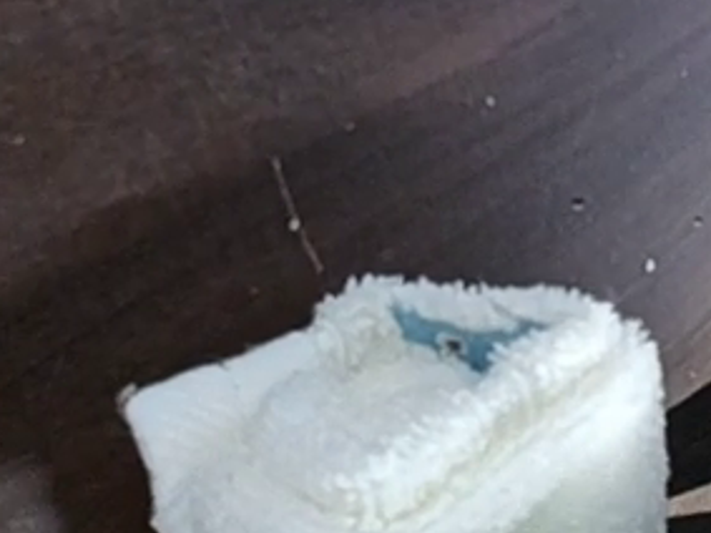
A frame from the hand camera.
pixel x=609, y=8 vs pixel x=13, y=514, which is further away Answer: pixel x=609, y=8
If I'm looking through this camera, how far away is pixel x=476, y=428 (inches)? Number only. Answer: 3.4
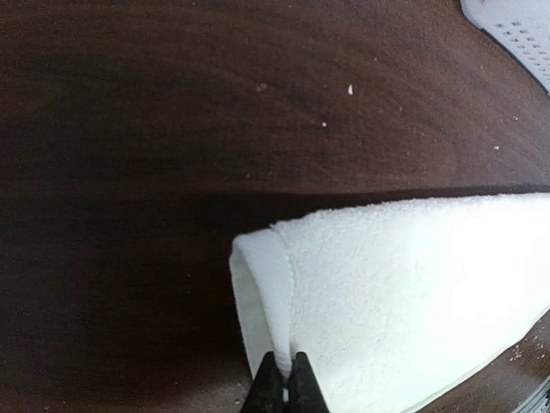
pixel x=518, y=354 vs pixel x=223, y=396, which is further away Answer: pixel x=518, y=354
If I'm looking through this camera, how far away is pixel x=381, y=26 (inches)? Number only. Answer: 4.6
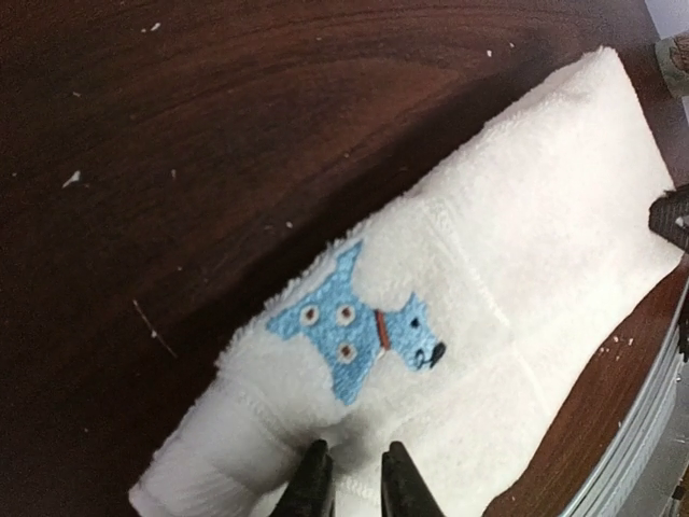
If I'm looking through this camera, how far away is pixel x=332, y=431 (inches)? Number only. Answer: 3.5
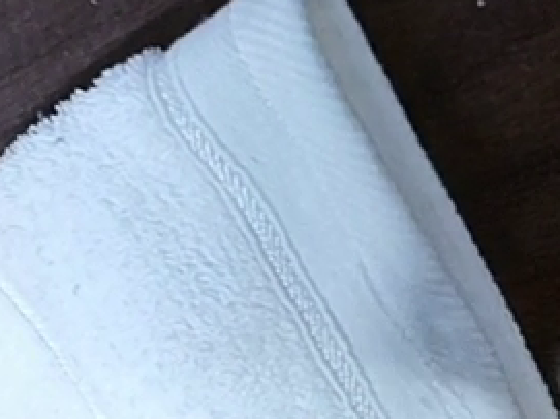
If I'm looking through this camera, how far away is pixel x=304, y=133 (inches)? Number only. Answer: 4.1
